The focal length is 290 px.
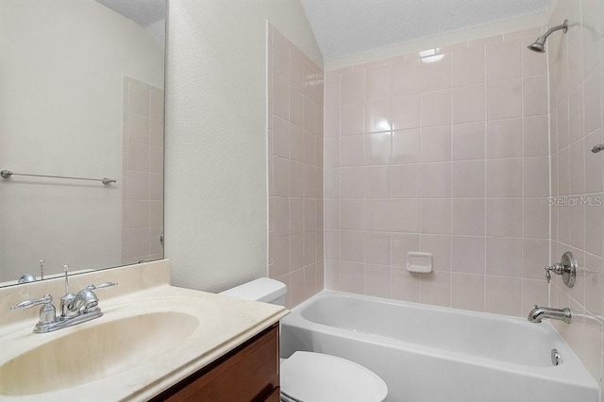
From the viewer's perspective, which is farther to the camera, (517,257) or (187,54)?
(517,257)

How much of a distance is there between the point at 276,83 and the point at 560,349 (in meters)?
2.05

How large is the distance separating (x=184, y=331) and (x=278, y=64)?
5.09 ft

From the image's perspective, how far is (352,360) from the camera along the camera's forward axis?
1.52 metres

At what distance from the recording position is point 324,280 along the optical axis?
2.38 m

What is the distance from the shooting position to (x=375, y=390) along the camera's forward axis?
1.13m

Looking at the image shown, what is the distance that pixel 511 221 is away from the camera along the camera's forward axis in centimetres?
184

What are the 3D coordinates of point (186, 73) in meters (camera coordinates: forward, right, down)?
(1.21, -0.48, -0.53)

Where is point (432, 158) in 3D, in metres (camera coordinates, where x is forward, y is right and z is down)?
(2.03, 0.91, -0.30)

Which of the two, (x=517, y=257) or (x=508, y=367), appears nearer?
(x=508, y=367)

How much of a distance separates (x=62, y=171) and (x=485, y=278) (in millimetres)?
2256

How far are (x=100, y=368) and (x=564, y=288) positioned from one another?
2.01 meters

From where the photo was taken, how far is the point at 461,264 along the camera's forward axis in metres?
1.96

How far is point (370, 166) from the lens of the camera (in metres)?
2.22

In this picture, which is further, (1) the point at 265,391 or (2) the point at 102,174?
(2) the point at 102,174

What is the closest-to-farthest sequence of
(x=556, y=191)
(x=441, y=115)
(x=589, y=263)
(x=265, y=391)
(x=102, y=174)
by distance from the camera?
(x=265, y=391) < (x=102, y=174) < (x=589, y=263) < (x=556, y=191) < (x=441, y=115)

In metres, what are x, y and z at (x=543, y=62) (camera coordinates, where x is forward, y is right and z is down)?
(1.77, 1.46, -0.84)

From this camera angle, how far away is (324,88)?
2385 millimetres

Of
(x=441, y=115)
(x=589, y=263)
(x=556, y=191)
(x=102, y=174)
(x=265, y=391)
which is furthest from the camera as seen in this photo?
(x=441, y=115)

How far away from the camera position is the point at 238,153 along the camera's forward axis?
1.49 metres

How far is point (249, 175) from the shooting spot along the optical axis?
1.56 meters

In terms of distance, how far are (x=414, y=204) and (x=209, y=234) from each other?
1453 millimetres

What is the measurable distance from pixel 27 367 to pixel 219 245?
0.79 metres
